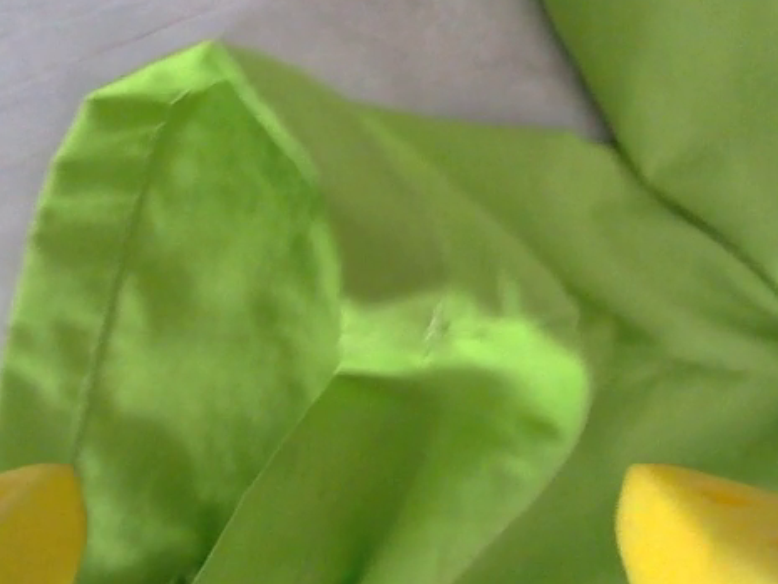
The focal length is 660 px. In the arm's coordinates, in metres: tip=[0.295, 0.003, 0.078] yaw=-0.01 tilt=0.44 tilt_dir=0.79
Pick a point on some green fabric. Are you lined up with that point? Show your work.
Green fabric: at (281, 467)
Spot straight below the gripper: (266, 372)
Error right in the image ~ -0.001 m
Error up in the image ~ -0.016 m
Image right, in the arm's axes = (cos(yaw), sin(yaw)) = (cos(-0.01), sin(-0.01)) = (1.000, -0.010)
Image up, in the arm's axes = (-sin(yaw), cos(yaw)) = (0.010, 1.000)
Move = error right * image right + error up * image up = -0.001 * (1.000, -0.010) + (-0.016) * (0.010, 1.000) = (-0.001, -0.016) m
Goal = tip + move = (0.295, 0.003) + (-0.001, -0.016) = (0.294, -0.013) m
Distance to move = sqrt((-0.001)**2 + (-0.016)**2) = 0.016 m
Lined up (within 0.02 m)? 0.016 < 0.02, so yes
